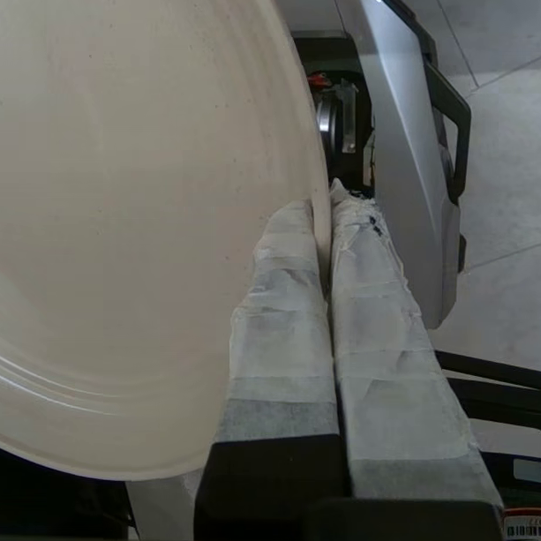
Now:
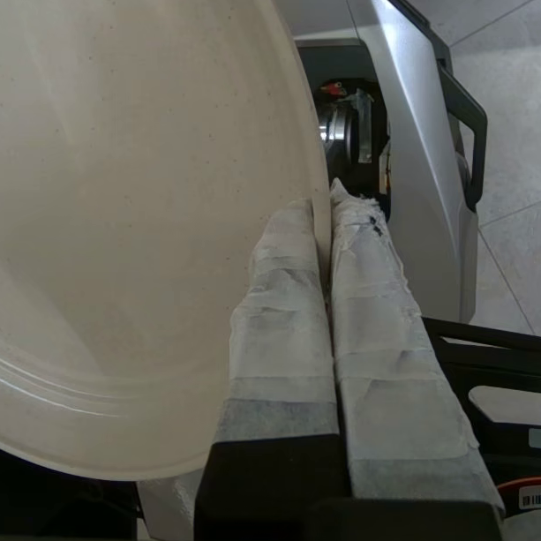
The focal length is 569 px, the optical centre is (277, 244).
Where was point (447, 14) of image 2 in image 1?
[537, 26]
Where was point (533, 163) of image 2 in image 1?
out of view
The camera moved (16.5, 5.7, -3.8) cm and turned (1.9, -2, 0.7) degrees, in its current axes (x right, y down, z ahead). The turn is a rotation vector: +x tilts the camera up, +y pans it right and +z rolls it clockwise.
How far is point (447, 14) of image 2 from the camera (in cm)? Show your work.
Match in image 1: (537, 26)
Lens distortion: small
Without the rotation = (537, 26) rotated by (-1.9, 2, -0.7) degrees = (555, 41)
Parallax in x = 555 - 447 = 108 px
Pixels from centre = 555 - 277 = 278 px
Depth = (focal length × move right - pixels from centre × move ahead) / parallax = (569 × 16.5 - 278 × (-3.8)) / 108 = (9388.5 - (-1056.4)) / 108 = 10444.9 / 108 = 96.7 cm
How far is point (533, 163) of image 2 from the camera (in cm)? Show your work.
Match in image 1: out of view, so can't triangulate
Depth by eye ≈ 102.2 cm
